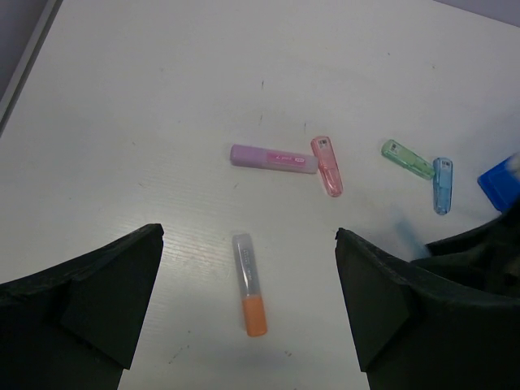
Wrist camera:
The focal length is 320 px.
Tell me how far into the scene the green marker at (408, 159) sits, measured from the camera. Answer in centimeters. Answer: about 45.5 centimeters
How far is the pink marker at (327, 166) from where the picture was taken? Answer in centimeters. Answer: about 43.0 centimeters
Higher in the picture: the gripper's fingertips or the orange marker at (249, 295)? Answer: the gripper's fingertips
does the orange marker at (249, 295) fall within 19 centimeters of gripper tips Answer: no
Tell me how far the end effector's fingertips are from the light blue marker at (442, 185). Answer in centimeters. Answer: about 40.8 centimeters
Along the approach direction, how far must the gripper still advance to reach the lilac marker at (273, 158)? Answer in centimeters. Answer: about 22.1 centimeters
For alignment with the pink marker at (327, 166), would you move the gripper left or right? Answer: right
